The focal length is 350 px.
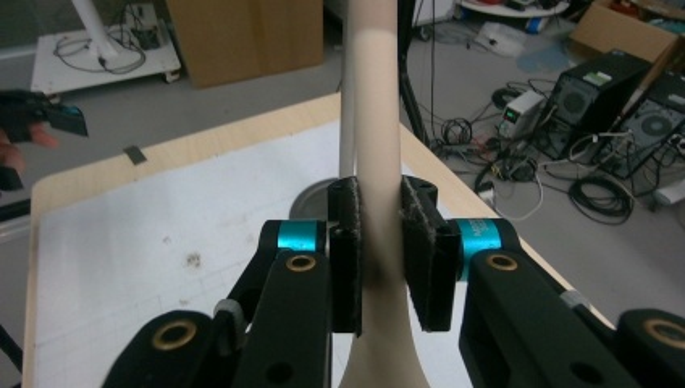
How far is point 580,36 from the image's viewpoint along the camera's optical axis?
2.117 meters

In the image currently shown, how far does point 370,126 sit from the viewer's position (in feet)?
0.332

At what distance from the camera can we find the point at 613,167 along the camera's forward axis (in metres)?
1.447

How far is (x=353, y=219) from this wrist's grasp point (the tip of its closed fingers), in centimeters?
3.1

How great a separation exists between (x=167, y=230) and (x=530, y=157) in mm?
1505

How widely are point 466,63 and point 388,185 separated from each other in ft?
7.689

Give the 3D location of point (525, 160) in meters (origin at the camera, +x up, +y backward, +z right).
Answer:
(0.145, -1.496, 0.791)

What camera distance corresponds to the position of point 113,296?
15.83 inches

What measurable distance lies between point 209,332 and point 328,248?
35 mm

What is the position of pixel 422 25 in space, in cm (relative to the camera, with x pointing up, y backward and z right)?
(112.4, -231.4, 53.8)

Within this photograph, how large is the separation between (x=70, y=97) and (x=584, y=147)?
8.177 feet

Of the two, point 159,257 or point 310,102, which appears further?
point 310,102

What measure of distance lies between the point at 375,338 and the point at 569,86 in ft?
5.316

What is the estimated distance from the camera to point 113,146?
1.582 m

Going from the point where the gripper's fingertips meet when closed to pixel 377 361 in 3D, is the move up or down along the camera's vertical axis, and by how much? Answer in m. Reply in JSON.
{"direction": "down", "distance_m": 0.038}

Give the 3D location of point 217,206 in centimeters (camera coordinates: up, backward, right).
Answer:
(-1.6, -49.6, -17.5)

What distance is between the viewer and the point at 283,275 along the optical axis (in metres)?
0.065

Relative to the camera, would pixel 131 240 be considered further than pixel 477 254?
Yes

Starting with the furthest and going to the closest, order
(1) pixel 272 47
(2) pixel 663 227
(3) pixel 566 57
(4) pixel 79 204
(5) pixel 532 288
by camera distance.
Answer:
(3) pixel 566 57 > (1) pixel 272 47 > (2) pixel 663 227 > (4) pixel 79 204 > (5) pixel 532 288

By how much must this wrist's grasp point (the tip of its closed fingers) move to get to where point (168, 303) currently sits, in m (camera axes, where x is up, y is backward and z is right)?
(-0.115, -0.285, -0.206)

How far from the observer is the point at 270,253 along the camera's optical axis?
0.269 feet

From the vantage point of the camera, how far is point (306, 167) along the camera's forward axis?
0.554 meters

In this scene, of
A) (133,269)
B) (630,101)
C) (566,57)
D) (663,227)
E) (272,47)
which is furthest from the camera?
(566,57)

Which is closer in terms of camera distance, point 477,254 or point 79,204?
point 477,254

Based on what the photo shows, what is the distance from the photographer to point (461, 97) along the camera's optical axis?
1.911 metres

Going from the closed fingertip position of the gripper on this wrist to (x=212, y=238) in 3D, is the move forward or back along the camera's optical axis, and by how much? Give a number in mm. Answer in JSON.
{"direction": "forward", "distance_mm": 347}

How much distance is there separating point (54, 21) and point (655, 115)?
10.248 feet
